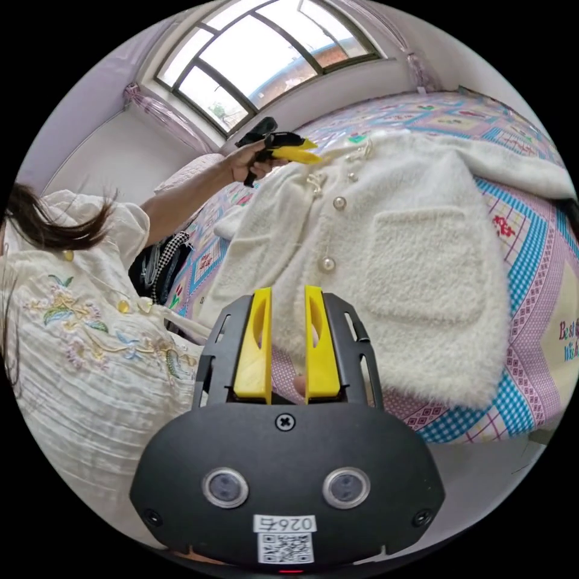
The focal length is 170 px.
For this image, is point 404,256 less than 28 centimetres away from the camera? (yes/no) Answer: yes
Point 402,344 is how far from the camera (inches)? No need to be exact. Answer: approx. 6 inches
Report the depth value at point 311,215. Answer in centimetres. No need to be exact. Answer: approx. 32 centimetres
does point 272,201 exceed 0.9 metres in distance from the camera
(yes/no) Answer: no
